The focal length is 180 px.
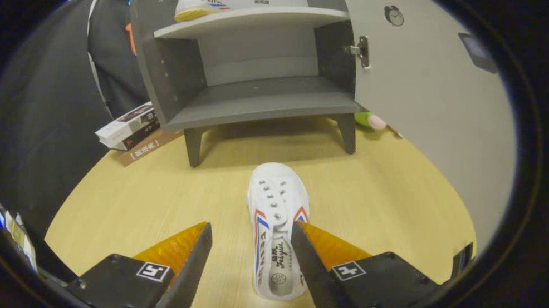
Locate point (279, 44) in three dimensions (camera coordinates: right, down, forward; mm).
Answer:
(31, -375, 442)

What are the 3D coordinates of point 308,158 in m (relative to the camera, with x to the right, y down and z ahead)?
(0.073, 0.011, 0.381)

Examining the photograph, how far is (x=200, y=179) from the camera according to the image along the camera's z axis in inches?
13.79

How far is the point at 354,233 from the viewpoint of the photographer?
0.221 meters

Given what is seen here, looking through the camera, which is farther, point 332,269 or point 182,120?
point 182,120

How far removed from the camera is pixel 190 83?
14.97 inches

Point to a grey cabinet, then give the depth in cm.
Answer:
[254,102], 32.4 cm

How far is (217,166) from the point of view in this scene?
0.385 metres

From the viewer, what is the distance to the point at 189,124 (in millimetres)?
282

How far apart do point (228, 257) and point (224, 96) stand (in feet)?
1.211

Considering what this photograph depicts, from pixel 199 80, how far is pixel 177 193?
1.188 feet

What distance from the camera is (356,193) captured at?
0.286 m

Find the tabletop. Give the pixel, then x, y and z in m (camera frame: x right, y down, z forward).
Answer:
(121, 202), at (-0.335, 0.127, 0.274)

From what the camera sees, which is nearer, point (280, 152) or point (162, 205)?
point (162, 205)

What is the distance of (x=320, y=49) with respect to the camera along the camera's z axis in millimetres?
428

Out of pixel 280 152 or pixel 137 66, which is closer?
pixel 280 152

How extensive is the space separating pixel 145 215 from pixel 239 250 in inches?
7.84

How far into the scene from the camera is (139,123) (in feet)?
1.385

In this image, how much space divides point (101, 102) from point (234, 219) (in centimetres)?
100.6
